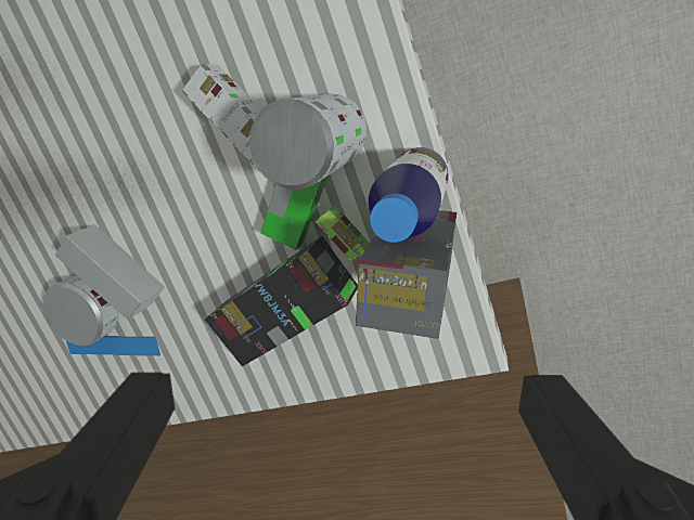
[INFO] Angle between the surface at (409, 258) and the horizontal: 90°
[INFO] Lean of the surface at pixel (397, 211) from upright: 90°
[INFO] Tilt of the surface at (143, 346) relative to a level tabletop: 0°
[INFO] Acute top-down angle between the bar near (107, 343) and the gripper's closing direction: 8°
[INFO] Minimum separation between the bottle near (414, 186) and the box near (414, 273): 0.004 metres
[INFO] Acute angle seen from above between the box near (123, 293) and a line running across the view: 41°
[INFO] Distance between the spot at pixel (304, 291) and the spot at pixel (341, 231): 0.070 metres
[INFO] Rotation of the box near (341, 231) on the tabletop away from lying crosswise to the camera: 46°
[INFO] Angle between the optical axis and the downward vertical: 25°
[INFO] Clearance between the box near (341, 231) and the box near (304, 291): 0.015 metres
